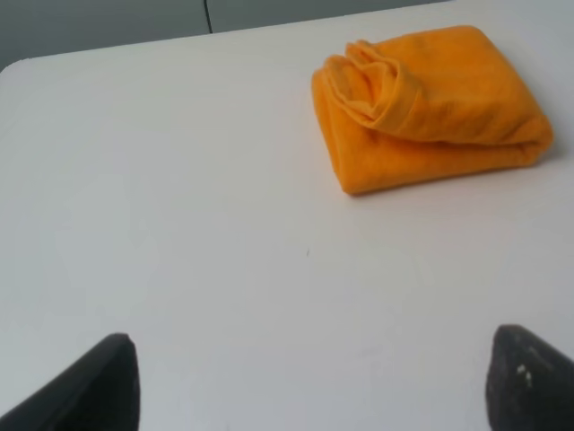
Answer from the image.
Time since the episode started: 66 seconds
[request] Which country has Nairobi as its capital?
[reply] Nairobi is the capital of Kenya.
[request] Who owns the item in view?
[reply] Can't tell from the photo.
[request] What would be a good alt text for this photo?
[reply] A folded orange cloth lies on a plain white surface.
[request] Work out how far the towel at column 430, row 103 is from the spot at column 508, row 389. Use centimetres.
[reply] 36.8 cm.
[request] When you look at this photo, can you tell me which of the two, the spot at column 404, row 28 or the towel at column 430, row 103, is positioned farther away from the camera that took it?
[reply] The spot at column 404, row 28.
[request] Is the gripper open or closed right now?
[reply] It's open.
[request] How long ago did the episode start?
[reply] 66 seconds ago.
